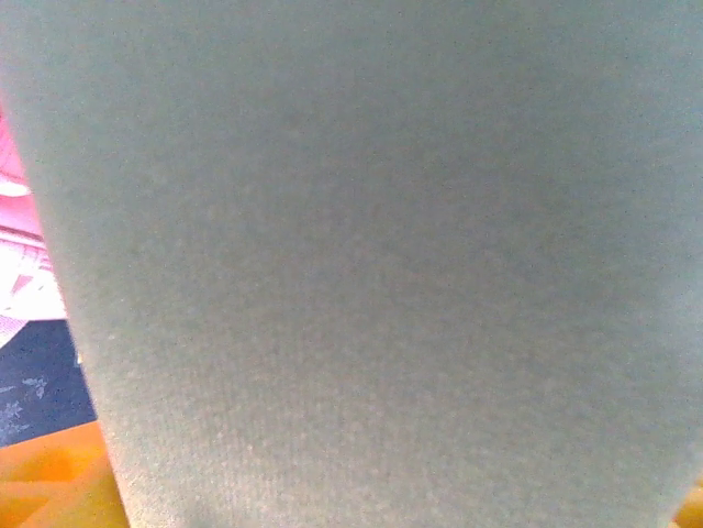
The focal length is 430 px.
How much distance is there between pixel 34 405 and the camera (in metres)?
0.274

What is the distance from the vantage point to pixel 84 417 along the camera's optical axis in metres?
0.303

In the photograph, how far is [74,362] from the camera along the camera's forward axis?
292 millimetres

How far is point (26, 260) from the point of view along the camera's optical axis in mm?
185

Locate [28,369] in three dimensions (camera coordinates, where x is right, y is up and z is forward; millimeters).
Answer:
(-198, -63, 267)

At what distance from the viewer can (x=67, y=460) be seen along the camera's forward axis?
0.236 feet

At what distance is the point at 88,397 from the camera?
30.4 centimetres

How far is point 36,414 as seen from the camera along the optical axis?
27.7cm

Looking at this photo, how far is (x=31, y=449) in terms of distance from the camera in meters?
0.070

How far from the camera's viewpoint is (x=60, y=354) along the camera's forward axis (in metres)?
0.282
